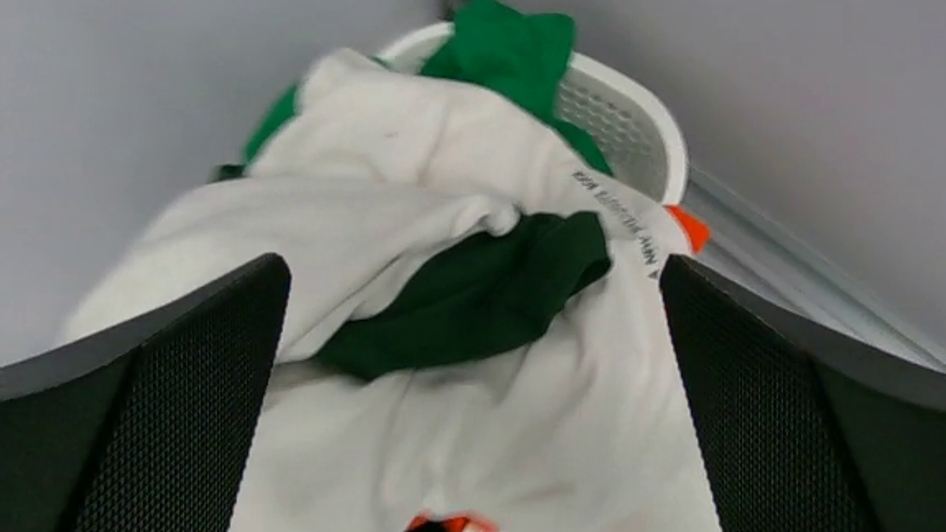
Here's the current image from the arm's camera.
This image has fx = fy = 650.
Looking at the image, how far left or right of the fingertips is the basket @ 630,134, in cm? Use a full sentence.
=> For the fingers to line up with the basket @ 630,134, the hand should shift 10.4 cm right.
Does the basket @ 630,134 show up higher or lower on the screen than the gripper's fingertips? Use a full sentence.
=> The basket @ 630,134 is higher in the 2D image.
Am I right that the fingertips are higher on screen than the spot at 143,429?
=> Yes.
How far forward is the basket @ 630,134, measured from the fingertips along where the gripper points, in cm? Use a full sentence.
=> In the pointing direction, the distance still to close between the jaws and the basket @ 630,134 is 22.8 cm.
